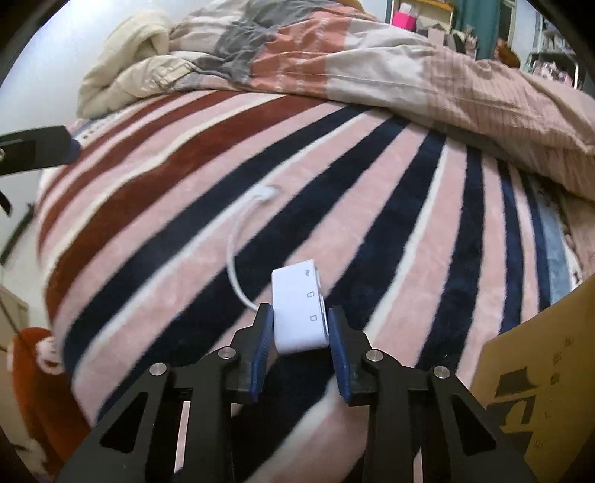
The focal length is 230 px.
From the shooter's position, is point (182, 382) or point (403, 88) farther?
point (403, 88)

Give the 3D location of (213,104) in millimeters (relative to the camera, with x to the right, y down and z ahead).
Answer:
(-143, -255, 313)

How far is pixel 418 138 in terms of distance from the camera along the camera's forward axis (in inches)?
10.62

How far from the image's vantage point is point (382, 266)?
0.153 metres

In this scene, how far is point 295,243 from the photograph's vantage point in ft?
0.533

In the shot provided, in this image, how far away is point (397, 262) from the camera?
0.154 metres

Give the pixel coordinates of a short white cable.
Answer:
[230, 263]

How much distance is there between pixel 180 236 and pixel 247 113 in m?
0.225

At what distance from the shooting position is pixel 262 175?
7.95 inches

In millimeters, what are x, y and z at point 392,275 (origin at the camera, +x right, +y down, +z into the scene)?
(67, 16, 149)

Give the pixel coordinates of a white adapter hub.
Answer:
(299, 308)

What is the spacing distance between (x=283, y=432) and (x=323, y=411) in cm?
2.5

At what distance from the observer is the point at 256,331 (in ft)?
0.310

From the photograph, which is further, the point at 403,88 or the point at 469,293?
the point at 403,88

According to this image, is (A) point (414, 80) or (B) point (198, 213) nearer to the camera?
(B) point (198, 213)

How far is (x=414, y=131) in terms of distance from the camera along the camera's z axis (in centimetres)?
28.3

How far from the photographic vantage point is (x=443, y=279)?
0.146 metres

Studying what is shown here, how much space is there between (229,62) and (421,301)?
21.01 inches

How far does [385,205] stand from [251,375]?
16.9 cm
